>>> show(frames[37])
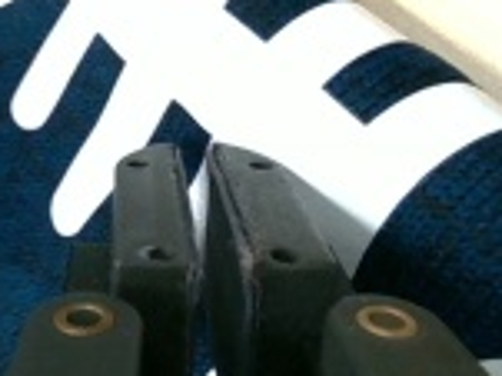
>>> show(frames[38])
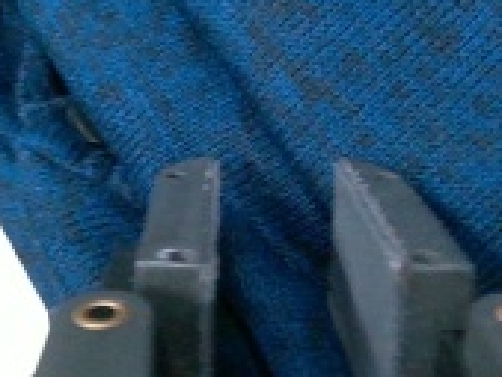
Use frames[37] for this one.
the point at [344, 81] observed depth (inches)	4.4
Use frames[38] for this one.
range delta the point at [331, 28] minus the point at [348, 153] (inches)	1.0
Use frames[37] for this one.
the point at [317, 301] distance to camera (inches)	3.0
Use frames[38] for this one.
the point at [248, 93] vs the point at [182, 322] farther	point at [248, 93]
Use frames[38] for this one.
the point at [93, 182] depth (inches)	5.5
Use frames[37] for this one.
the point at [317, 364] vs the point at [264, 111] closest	point at [317, 364]
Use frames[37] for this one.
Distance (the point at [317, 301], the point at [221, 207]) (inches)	0.8
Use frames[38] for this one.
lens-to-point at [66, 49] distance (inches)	6.1
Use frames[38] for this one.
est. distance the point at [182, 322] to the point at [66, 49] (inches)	4.0
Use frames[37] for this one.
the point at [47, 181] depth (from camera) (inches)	5.5
